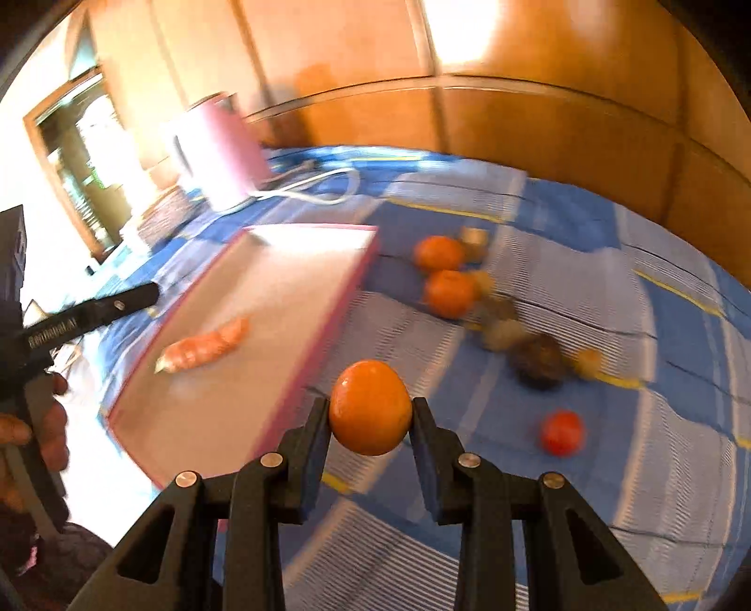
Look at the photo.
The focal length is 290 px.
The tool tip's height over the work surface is 6.1 cm.
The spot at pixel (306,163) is 1.6 cm above the work surface.
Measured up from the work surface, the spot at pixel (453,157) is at 2.5 cm.
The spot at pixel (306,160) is 2.1 cm above the work surface.
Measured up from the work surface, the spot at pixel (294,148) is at 4.7 cm.
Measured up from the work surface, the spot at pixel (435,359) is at 0.0 cm.
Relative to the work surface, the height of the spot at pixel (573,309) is 0.0 cm.
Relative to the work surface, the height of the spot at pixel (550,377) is 1.6 cm.
